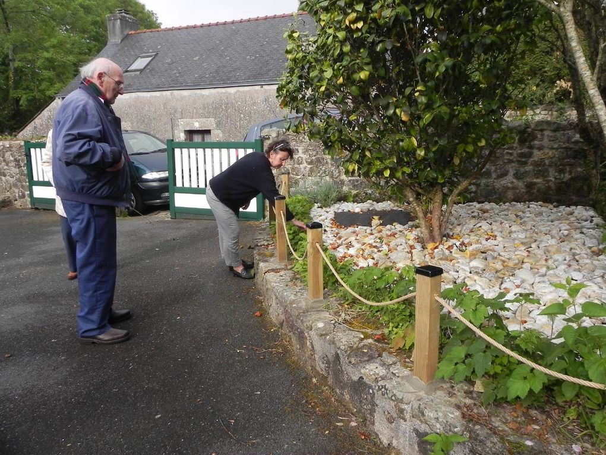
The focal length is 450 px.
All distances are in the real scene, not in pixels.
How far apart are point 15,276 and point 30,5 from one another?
93.4 feet

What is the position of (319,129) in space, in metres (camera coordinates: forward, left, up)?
(4.65, -0.17, 1.00)

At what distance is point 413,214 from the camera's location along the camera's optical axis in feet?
18.7

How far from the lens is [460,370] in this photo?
2.27 m

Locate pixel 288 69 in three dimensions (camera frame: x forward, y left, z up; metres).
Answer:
(5.12, 0.16, 1.79)

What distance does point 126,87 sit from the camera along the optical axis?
60.4 ft

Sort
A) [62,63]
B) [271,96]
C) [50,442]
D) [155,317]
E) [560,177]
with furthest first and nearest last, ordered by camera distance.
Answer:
[62,63]
[271,96]
[560,177]
[155,317]
[50,442]

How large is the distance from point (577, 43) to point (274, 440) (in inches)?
133

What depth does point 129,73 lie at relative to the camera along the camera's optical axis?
1941 centimetres

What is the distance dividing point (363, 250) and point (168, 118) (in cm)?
1518

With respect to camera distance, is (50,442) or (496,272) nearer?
(50,442)

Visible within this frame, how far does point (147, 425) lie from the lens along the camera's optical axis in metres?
2.67

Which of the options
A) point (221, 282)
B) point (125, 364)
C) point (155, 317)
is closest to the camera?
point (125, 364)

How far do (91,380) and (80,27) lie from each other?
33668 millimetres

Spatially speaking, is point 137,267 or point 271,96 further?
point 271,96

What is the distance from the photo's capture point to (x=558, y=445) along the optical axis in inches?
75.1

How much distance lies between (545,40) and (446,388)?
14.8 feet

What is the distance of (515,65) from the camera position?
4496 mm

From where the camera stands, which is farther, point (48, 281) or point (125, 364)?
point (48, 281)

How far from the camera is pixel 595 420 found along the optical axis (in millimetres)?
1911

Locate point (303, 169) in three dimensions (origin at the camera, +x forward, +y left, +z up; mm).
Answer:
(7930, -16, 1021)

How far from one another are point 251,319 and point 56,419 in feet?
5.90

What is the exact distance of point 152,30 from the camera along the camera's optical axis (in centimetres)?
2192
